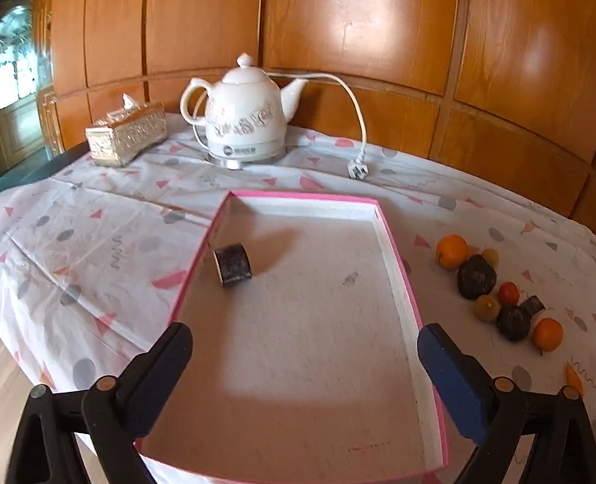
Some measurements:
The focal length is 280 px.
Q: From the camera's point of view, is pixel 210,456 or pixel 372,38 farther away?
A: pixel 372,38
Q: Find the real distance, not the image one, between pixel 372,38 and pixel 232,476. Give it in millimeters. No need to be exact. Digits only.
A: 620
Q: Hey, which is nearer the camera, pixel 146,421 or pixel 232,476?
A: pixel 146,421
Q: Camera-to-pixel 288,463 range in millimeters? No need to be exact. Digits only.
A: 136
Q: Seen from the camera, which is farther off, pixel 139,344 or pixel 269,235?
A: pixel 269,235
